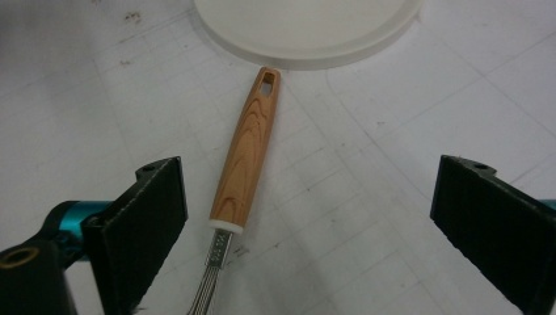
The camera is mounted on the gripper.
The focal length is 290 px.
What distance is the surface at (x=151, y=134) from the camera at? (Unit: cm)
20.5

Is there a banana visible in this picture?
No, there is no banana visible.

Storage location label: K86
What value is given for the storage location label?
The storage location label is K86.

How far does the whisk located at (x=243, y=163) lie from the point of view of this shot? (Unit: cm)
17.0

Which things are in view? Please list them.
Whisk, round white object, gripper fingers, white surface

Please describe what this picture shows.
A wire utensil resembling a whisk, with a wood-patterned handle, lies on a marked white surface near a round white object, with dark gripper fingers at either side.

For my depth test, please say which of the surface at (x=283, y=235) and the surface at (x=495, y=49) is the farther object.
surface at (x=495, y=49)

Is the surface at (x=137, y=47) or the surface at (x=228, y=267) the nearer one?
surface at (x=228, y=267)

